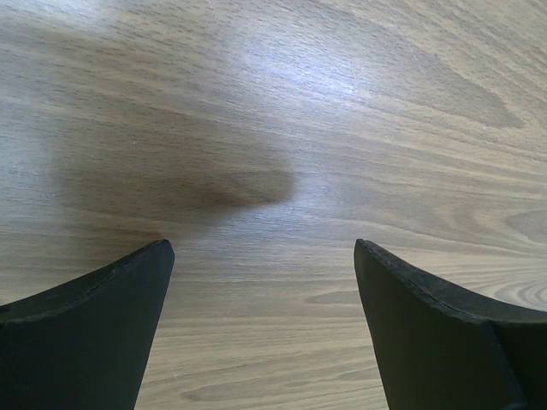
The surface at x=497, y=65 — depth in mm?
184 mm
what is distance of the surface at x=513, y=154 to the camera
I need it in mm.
219 mm
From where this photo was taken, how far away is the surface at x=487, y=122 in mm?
199 mm
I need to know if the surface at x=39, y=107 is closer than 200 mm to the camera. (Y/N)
Y
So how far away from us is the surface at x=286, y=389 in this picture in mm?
228 mm
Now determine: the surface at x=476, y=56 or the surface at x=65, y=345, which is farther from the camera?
The surface at x=476, y=56
